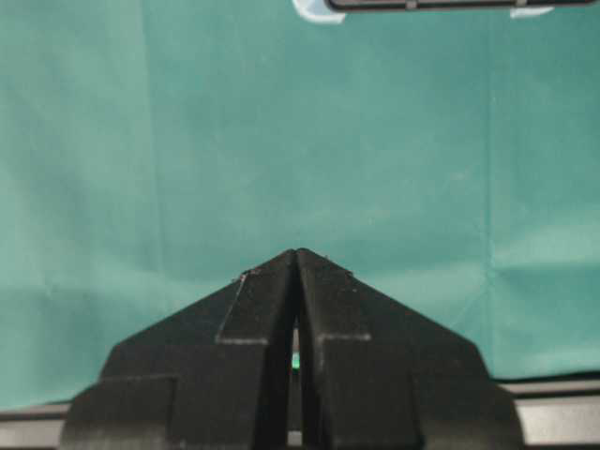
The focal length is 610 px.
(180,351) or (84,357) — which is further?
(84,357)

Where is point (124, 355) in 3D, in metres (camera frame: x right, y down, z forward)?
(-0.024, 0.017, 0.085)

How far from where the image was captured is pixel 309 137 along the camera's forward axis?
1.321ft

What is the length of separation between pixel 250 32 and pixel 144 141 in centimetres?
9.9

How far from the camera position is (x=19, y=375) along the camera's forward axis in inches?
17.29

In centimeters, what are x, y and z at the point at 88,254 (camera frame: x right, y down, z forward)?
(-14.3, 1.4, 42.0)

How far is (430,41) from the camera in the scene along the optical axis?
39.0 cm

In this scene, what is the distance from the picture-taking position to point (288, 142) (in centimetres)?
40.4

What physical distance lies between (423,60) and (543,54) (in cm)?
7.7

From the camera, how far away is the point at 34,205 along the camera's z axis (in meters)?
0.412

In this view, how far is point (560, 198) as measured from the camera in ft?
1.349

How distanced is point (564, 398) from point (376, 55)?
11.03 inches

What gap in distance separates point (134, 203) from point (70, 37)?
0.113m

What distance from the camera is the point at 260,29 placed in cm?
38.8

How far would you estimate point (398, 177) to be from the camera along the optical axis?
0.408 metres

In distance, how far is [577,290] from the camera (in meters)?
0.426

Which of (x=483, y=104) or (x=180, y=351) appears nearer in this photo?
(x=180, y=351)

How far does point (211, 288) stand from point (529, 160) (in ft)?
0.761

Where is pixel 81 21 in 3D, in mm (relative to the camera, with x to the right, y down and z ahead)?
(-137, -135, 387)

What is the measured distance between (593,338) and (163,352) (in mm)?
422

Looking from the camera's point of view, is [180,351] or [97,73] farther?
[97,73]
